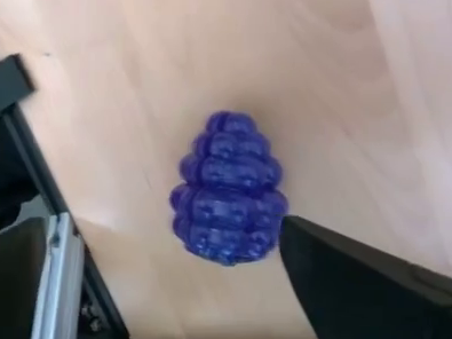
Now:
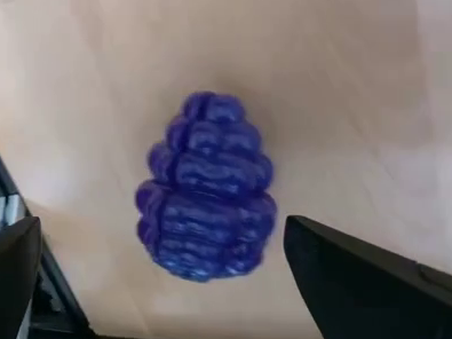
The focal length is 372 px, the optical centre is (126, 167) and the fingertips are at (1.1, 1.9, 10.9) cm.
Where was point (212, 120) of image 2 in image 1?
[229, 132]
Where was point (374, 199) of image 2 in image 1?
[371, 194]
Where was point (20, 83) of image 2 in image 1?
[73, 115]
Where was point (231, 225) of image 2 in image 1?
[249, 212]
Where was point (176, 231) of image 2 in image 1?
[204, 219]
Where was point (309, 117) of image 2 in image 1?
[308, 127]
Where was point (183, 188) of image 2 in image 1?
[208, 184]
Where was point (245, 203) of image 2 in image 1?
[259, 195]
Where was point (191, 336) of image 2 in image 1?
out of view
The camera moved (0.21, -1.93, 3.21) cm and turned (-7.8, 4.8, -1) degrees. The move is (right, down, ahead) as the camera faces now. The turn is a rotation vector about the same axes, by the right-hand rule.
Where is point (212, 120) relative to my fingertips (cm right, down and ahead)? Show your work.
In image 1: (229, 132)
Lens distortion: small
Corrected for the turn = (229, 132) rotated by (7.8, -4.8, 1) degrees = (199, 83)
Parallax in y = 83 − 120 = -37 px
Pixels from centre = 83 − 167 = -84 px
Depth = (focal length × move down − pixels from centre × move ahead) ÷ parallax = (372 × (-1.93) − (-84) × 3.21) ÷ (-37) = (-717.96 − (-269.64)) ÷ (-37) = -448.32 ÷ (-37) = 12.1 cm
Right of the camera = (x − centre x) × depth ÷ focal length = (212 − 126) × 12.1 ÷ 372 = 2.8 cm
Down from the camera = (y − centre y) × depth ÷ focal length = (120 − 167) × 12.1 ÷ 372 = -1.5 cm
Offset = (right, down, depth) − fingertips = (2.8, -1.5, 12.1) − (1.1, 1.9, 10.9) = (1.7, -3.4, 1.2) cm
Would closing now pinch that exact spot? no
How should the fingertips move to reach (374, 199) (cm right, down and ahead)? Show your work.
In image 1: (371, 194)
Lens distortion: small
Corrected for the turn = (371, 194) rotated by (7.8, -4.8, 1) degrees = (328, 147)
Parallax in y = 147 − 199 = -52 px
Pixels from centre = 147 − 167 = -20 px
Depth = (focal length × move down − pixels from centre × move ahead) ÷ parallax = (372 × (-1.93) − (-20) × 3.21) ÷ (-52) = (-717.96 − (-64.2)) ÷ (-52) = -653.76 ÷ (-52) = 12.6 cm
Right of the camera = (x − centre x) × depth ÷ focal length = (374 − 126) × 12.6 ÷ 372 = 8.4 cm
Down from the camera = (y − centre y) × depth ÷ focal length = (199 − 167) × 12.6 ÷ 372 = 1.1 cm
Offset = (right, down, depth) − fingertips = (8.4, 1.1, 12.6) − (1.1, 1.9, 10.9) = (7.3, -0.8, 1.7) cm
Would closing now pinch that exact spot? no
